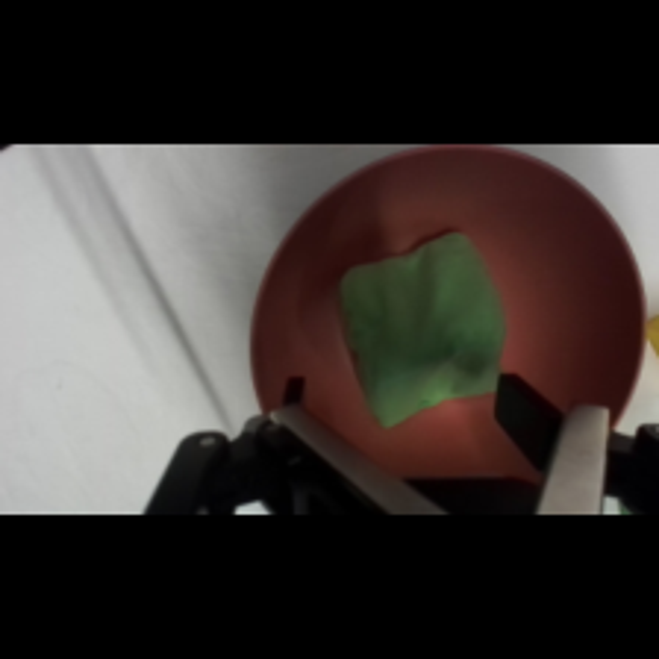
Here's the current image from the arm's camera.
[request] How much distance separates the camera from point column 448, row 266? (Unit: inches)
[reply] It's about 7.1 in away.
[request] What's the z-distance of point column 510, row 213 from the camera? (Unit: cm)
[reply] Roughly 17.6 cm.
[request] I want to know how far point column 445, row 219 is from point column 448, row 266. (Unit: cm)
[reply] Straight line: 3.0 cm.
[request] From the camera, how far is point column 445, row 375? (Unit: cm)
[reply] Estimated at 18.6 cm.
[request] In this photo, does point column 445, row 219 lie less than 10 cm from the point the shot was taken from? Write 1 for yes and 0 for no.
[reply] 0
